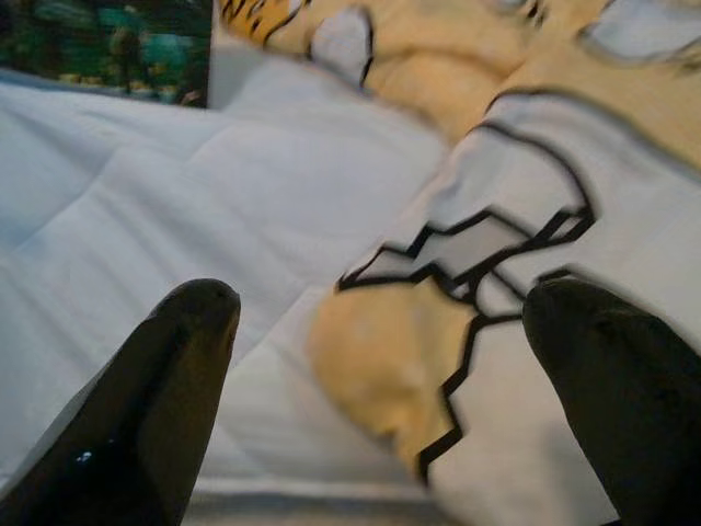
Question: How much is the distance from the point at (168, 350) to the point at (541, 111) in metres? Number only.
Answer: 0.238

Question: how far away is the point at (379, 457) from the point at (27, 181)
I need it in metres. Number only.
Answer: 0.285

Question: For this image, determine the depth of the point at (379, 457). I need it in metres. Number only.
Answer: 0.220

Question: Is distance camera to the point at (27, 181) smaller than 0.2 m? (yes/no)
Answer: no

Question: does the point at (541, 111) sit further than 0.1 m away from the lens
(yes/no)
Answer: yes

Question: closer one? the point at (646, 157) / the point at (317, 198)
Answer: point at (646, 157)

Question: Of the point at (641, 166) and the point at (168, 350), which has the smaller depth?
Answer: point at (168, 350)

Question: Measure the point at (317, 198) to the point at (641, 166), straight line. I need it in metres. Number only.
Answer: 0.176

